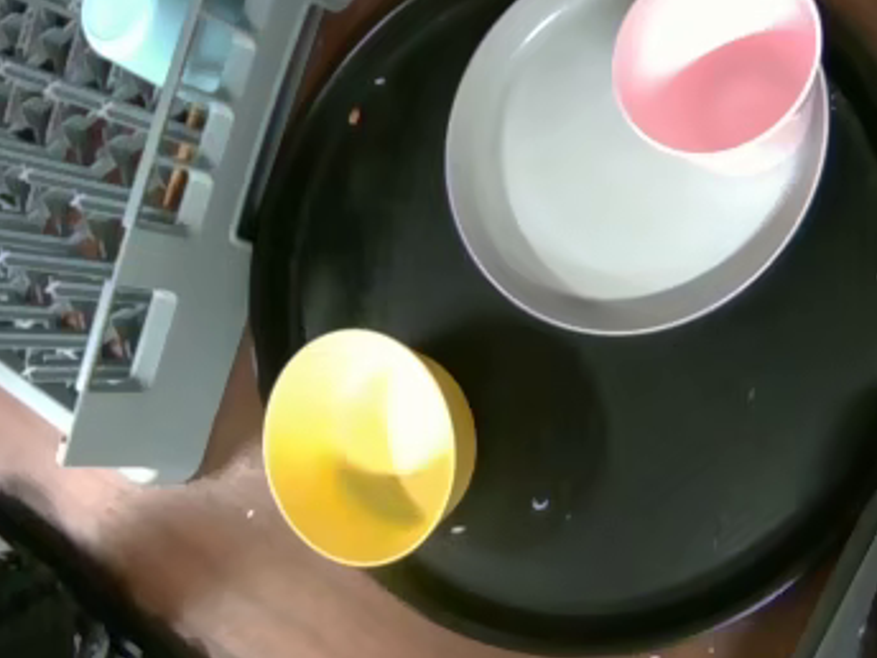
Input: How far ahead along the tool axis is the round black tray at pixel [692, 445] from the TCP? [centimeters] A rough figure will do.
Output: around 26 cm
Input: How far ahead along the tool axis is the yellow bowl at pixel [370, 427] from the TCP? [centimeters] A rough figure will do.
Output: around 33 cm
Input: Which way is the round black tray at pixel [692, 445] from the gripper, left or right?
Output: right
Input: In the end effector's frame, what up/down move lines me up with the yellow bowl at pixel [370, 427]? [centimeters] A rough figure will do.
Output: down 18 cm
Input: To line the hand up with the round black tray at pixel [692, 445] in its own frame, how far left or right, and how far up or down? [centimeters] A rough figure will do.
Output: right 11 cm, down 15 cm
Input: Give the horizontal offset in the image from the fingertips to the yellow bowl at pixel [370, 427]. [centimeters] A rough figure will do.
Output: left 5 cm
